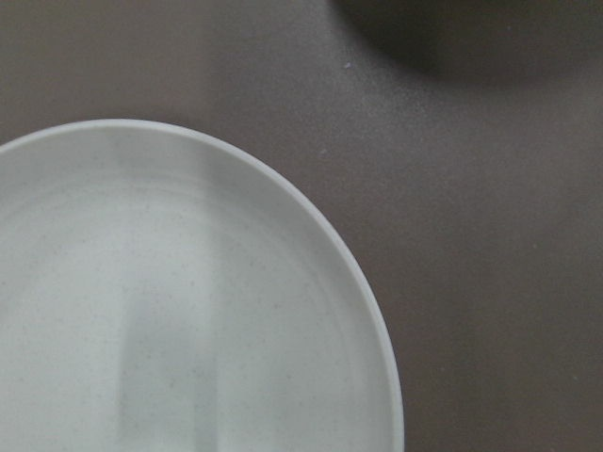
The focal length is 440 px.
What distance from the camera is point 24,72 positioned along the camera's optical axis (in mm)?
192

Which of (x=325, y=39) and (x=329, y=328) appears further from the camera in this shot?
(x=325, y=39)

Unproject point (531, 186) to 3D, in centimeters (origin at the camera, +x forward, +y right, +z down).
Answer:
(16.2, 8.5, -1.4)

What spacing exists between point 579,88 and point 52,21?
0.731 feet

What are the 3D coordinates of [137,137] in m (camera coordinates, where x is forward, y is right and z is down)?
(0.152, -0.058, -0.030)

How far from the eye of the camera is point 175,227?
168mm

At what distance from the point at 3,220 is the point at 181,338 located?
8.0cm

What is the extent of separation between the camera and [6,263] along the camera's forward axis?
167 millimetres

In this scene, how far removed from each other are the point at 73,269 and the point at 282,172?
0.296 ft

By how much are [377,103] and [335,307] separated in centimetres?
8.2

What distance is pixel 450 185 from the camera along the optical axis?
165mm

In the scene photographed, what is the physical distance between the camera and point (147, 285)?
0.168 meters

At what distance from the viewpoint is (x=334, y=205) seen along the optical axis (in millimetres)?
169

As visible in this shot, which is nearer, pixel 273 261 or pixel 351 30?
pixel 273 261

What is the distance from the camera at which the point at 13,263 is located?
16.8 cm

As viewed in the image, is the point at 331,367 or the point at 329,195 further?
the point at 329,195

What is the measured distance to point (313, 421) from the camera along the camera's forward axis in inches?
5.94

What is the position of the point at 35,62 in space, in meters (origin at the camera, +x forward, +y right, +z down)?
(0.192, -0.118, -0.072)

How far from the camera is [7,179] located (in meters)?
0.156

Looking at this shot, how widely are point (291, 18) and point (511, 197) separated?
0.114 metres

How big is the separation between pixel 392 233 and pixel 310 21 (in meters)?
0.094
